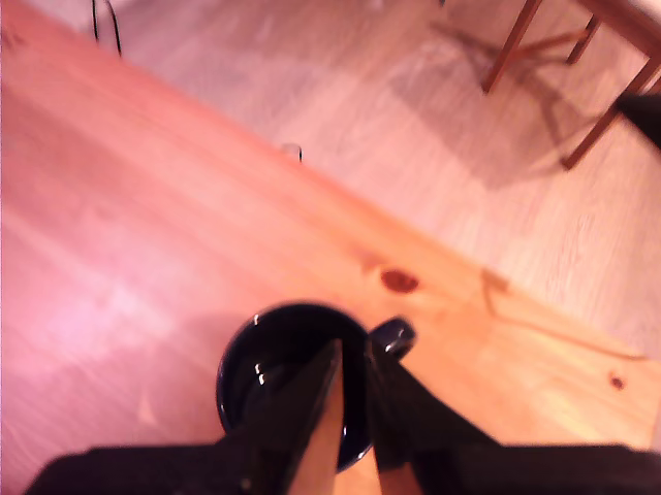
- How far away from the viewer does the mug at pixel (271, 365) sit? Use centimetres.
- About 28.7 centimetres from the camera.
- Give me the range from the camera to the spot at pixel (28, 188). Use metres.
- 0.352 metres or so.
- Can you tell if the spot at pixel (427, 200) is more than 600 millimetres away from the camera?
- Yep
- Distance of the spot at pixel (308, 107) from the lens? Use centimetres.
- 146.4 centimetres, roughly.
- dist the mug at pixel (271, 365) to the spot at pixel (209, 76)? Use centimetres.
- It's about 138.5 centimetres.
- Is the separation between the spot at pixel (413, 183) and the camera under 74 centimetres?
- Nope
